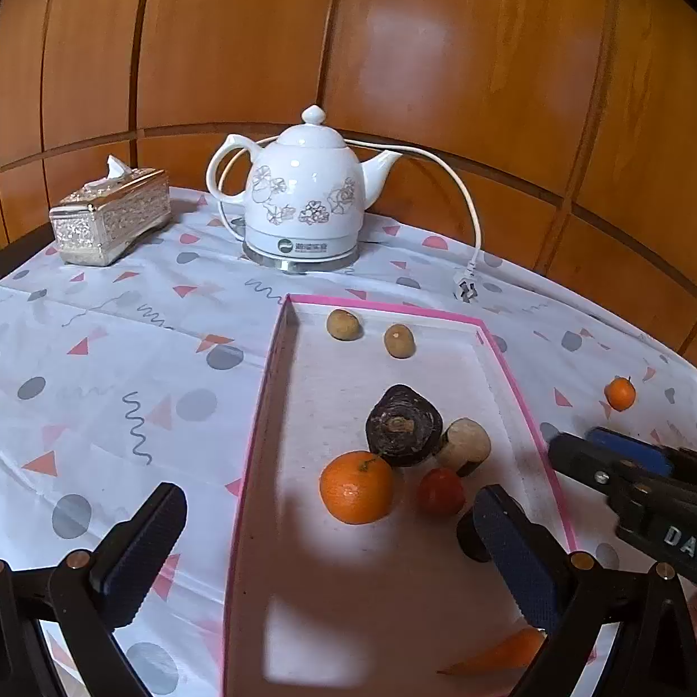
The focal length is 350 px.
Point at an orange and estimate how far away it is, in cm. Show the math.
Location: (358, 482)
Edge pixels: (319, 487), (393, 487)
Span in pixels = 393 - 319 = 74 px
Physical span ~ 3.8 cm
Depth = focal length * physical span / span in pixels = 350 * 3.8 / 74 = 18.0 cm
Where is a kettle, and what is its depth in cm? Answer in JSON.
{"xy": [308, 192], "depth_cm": 32.9}
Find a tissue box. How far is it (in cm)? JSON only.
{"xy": [102, 217], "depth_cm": 33.8}
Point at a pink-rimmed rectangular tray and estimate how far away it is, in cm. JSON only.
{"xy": [342, 619], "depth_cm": 14.3}
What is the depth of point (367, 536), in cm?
17.9
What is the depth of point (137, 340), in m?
0.28
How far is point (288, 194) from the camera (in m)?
0.33
